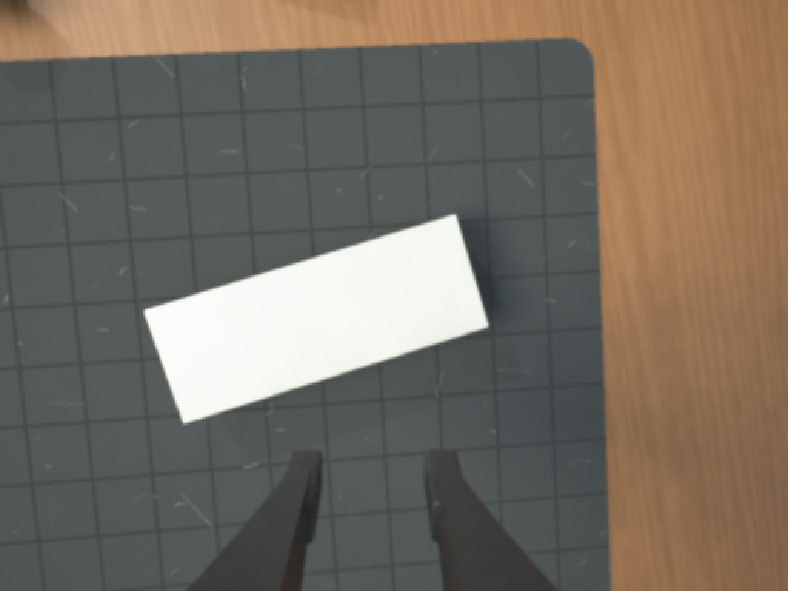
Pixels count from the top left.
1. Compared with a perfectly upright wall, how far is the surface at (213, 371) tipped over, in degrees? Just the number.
90
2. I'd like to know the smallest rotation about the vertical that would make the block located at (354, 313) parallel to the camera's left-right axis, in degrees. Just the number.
17
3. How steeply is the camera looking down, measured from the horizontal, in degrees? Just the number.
85
